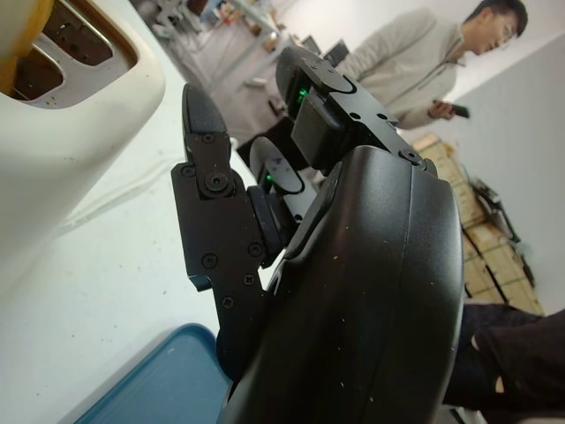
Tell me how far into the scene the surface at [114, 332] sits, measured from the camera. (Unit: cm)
approximately 20.9 cm

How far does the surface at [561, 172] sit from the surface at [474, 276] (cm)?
approximately 113.1 cm

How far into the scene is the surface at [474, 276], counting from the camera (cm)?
approximately 239.4 cm

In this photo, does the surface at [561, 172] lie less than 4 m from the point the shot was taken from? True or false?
true

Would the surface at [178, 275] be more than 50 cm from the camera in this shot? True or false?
false

